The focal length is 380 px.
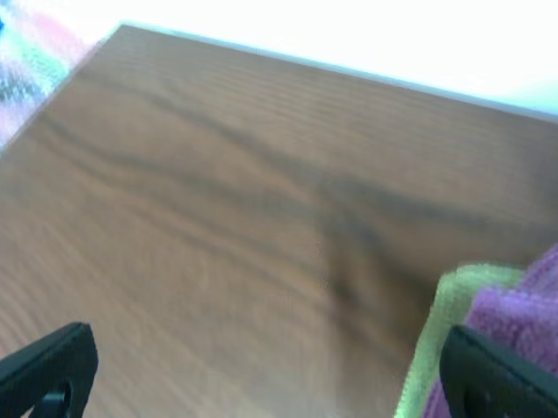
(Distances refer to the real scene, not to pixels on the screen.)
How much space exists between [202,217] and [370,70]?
151mm

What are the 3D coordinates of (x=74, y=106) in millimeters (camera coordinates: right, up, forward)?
(-186, 94, 336)

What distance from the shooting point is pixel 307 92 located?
0.262 metres

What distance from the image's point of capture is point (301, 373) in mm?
182

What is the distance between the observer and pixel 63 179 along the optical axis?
294 millimetres

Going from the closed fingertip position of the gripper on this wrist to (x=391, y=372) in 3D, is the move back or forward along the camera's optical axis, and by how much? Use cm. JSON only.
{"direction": "forward", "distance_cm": 7.7}

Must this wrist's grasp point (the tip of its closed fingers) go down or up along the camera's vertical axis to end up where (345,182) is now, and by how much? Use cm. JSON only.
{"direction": "up", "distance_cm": 4.9}

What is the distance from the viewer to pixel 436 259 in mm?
188

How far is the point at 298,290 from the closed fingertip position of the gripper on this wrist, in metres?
0.106

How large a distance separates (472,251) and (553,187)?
52mm

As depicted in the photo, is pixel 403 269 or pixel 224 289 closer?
pixel 403 269

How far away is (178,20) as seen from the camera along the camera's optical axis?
0.343 meters

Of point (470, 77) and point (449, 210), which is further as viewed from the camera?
point (470, 77)

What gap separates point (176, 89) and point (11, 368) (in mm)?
272

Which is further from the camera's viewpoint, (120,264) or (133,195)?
(133,195)

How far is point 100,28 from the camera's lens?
1.467 ft

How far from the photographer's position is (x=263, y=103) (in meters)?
0.269

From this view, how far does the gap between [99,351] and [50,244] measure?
0.097 m

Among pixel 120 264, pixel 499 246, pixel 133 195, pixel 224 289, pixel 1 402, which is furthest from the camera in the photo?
pixel 133 195

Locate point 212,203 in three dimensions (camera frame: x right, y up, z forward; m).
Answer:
(-0.043, 0.003, 0.242)

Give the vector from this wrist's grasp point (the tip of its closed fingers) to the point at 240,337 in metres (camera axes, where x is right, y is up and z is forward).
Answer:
(-0.016, -0.034, 0.103)

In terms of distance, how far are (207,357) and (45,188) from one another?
7.98 inches

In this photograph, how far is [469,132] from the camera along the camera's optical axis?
0.215 metres

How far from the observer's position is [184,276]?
224 millimetres

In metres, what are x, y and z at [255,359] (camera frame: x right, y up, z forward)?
(-0.012, -0.076, 0.190)

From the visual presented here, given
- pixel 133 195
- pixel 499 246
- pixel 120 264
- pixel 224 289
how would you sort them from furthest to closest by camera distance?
pixel 133 195 → pixel 120 264 → pixel 224 289 → pixel 499 246

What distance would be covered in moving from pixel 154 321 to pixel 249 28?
0.233 metres
